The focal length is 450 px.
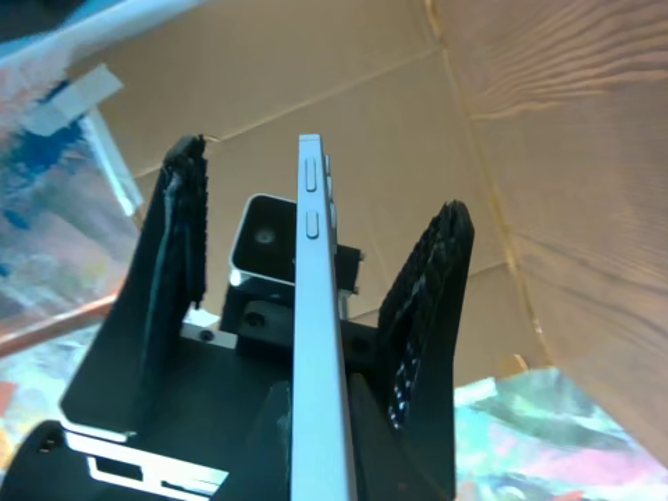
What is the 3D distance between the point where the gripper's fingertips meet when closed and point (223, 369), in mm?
58

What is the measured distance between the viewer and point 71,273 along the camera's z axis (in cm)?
84.4

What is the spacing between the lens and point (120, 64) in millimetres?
760

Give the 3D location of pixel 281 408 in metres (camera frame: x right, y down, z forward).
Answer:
(-0.008, 0.023, 0.067)

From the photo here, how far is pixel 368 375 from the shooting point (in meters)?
0.16

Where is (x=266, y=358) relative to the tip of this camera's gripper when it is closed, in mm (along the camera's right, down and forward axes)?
(-17, 3, 61)

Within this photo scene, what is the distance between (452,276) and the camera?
0.12 metres

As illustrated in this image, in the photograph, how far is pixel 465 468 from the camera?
0.92m

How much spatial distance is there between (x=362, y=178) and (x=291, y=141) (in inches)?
5.51

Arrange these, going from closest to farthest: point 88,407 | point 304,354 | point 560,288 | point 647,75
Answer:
point 304,354 → point 88,407 → point 647,75 → point 560,288

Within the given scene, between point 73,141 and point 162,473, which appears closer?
point 162,473

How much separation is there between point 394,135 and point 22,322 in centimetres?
81.1

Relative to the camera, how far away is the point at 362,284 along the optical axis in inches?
32.99

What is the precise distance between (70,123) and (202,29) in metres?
0.29

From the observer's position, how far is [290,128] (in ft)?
2.56

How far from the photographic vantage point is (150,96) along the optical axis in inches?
30.34

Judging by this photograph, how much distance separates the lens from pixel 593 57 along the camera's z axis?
0.39 metres

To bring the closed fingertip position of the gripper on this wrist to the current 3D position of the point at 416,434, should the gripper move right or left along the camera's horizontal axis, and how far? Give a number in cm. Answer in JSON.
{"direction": "right", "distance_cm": 2.7}

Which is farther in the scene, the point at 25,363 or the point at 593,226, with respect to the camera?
the point at 25,363

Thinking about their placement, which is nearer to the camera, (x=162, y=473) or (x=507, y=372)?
(x=162, y=473)

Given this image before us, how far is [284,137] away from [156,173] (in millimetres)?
243

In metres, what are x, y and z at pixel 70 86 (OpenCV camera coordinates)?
(-0.471, -0.292, 0.770)

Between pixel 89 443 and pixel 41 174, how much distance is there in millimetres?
869

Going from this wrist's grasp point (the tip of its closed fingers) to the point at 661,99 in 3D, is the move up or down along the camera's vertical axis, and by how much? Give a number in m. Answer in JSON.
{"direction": "up", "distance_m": 0.142}

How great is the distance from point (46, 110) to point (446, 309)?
2.960 ft

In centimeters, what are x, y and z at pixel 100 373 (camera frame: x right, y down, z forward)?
(-5.7, 3.0, 10.6)

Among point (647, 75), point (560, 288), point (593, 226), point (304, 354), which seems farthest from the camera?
point (560, 288)
